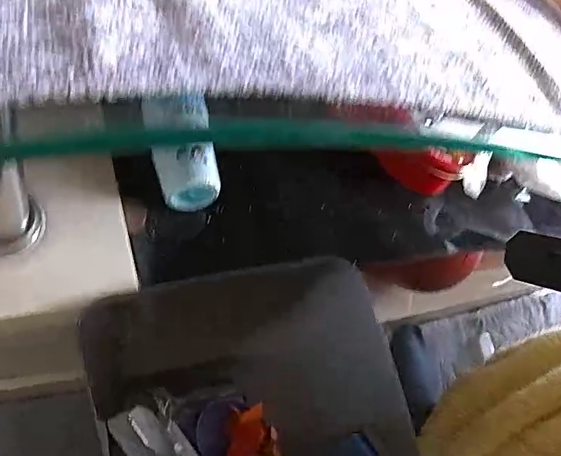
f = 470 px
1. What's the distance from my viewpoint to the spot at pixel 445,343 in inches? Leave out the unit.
25.1
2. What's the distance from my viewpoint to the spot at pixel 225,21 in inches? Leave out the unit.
6.7
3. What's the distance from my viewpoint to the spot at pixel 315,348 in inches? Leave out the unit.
11.3
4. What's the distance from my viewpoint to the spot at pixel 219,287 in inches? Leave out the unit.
11.1
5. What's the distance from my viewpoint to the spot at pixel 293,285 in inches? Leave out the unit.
11.9
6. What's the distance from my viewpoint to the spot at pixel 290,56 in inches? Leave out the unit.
6.8
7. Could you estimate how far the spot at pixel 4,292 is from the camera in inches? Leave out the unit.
9.4
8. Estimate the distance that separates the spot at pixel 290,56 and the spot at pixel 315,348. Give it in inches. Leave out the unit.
7.1
